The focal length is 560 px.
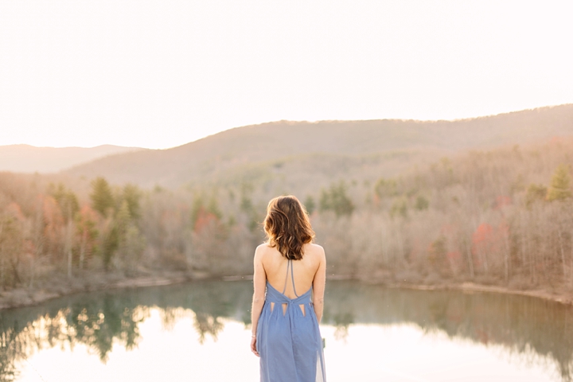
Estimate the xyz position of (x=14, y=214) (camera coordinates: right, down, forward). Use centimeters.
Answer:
(-1460, 126, 3017)

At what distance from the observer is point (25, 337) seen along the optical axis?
2055 centimetres

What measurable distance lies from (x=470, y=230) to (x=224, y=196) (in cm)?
2314

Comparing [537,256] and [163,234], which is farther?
[163,234]

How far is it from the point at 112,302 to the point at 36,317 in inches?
207

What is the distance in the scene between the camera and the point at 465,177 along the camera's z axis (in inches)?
1911

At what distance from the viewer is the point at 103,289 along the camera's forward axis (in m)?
33.6

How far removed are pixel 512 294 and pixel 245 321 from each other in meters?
14.2

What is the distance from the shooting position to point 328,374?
16.0 m

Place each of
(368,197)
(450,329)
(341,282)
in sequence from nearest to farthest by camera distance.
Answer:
(450,329), (341,282), (368,197)

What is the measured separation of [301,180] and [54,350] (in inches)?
2087

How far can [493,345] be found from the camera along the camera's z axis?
19.3 meters

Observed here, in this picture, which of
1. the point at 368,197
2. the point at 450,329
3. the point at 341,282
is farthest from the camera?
the point at 368,197

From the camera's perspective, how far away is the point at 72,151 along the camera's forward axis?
67.3m

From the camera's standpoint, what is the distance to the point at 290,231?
251 cm

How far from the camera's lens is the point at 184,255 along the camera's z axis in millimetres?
39969

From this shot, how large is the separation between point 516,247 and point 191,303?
59.1ft

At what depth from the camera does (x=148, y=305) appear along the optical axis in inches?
1109

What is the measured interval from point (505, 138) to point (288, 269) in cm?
6660

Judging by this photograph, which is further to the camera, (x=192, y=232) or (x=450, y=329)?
(x=192, y=232)

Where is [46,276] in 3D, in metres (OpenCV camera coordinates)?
(-12.94, 4.61, 30.28)

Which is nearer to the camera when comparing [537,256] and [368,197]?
[537,256]

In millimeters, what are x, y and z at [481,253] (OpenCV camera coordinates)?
(11263, 3601, 32375)
